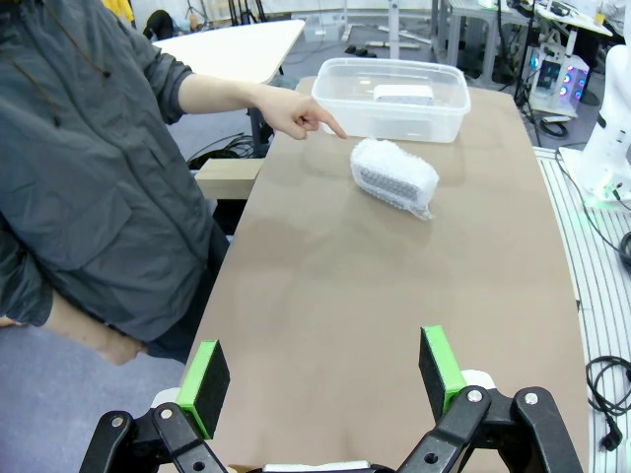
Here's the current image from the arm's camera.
The distance from the camera to the bare clock at (x=403, y=94) is 28.6 inches.
The range from the camera to pixel (x=509, y=169) is 26.3 inches.
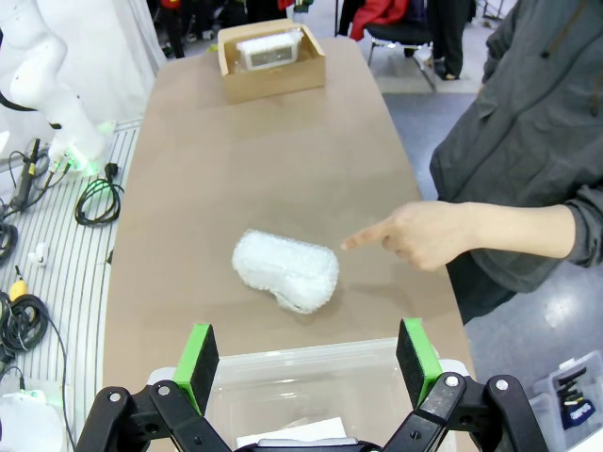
The distance from the camera to the wrapped clock at (x=285, y=268) is 18.5 inches.
The range from the camera to the cardboard box at (x=274, y=84) is 30.0 inches.
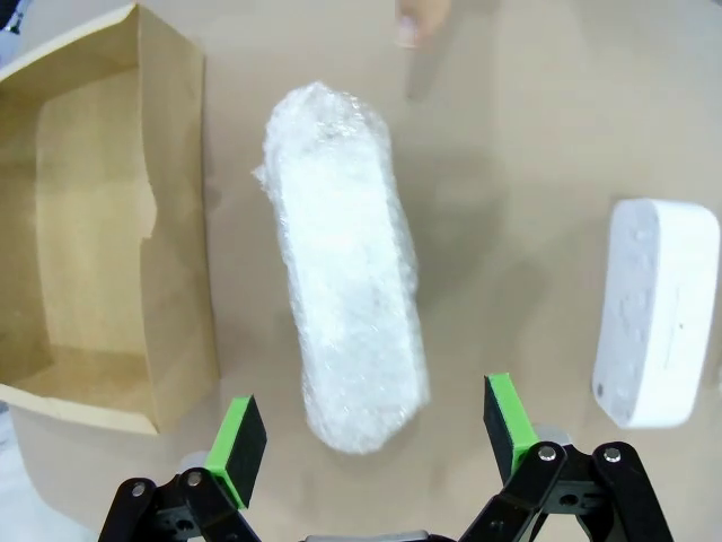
The distance from the camera to pixel (x=274, y=377) is 10.9 inches.
The range from the camera to the wrapped clock at (x=344, y=322) is 7.4 inches.
